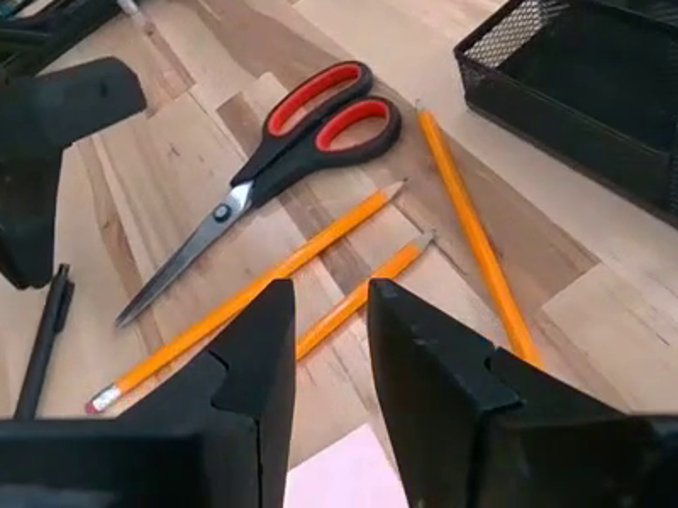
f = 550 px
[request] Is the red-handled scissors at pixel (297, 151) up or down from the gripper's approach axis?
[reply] Down.
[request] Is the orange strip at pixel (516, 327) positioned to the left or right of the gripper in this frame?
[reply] Right.
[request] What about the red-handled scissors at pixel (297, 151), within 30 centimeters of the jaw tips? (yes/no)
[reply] Yes.
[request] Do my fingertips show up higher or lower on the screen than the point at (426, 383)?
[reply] Higher.
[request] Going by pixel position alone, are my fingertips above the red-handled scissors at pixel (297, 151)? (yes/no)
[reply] No.
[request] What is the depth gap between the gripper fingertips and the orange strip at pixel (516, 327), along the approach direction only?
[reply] 7.8 centimeters.
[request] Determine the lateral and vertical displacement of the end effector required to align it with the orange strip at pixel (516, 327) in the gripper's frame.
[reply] 7.4 centimeters to the right, 5.8 centimeters down.
